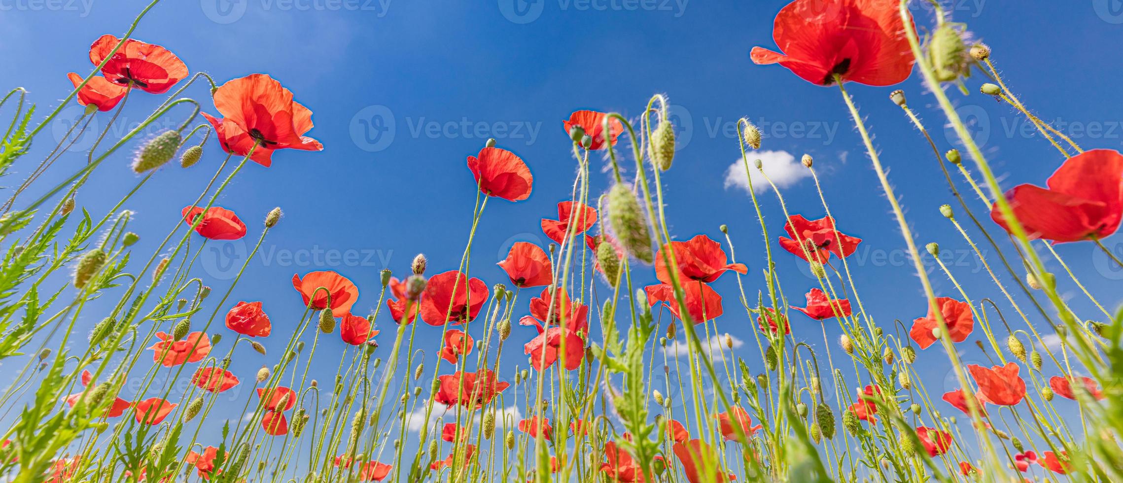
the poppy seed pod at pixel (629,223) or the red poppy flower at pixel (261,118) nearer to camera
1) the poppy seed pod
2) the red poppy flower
1
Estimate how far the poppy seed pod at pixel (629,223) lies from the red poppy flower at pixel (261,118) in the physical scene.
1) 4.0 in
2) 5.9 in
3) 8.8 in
3
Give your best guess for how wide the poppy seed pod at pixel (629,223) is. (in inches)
0.4 in
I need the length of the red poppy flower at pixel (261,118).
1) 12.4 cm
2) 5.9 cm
2
